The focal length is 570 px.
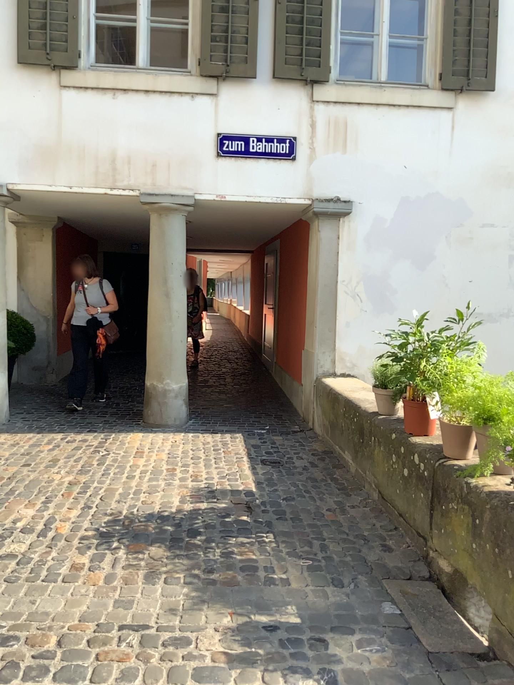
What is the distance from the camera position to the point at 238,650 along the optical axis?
7.39ft

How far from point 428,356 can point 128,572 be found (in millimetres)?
2031

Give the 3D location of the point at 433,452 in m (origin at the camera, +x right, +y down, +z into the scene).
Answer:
(0.93, 0.59, 3.00)

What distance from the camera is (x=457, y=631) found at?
250 centimetres

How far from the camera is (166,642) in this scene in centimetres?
227

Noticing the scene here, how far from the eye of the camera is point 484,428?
9.01ft

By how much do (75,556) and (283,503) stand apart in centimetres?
142

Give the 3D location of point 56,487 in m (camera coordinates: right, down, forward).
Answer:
(-1.37, 0.99, 3.87)

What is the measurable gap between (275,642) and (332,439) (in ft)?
9.06

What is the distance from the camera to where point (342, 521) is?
353 centimetres

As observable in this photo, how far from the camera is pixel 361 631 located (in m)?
2.43

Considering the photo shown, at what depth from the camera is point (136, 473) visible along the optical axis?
167 inches

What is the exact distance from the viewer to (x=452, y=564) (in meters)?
2.80

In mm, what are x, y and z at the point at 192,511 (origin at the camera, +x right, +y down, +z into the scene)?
(-412, 1075, 3590)

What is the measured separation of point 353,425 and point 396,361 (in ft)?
3.35

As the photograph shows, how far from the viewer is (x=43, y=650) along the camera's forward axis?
2.17 meters

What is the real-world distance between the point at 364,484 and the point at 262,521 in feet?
3.17
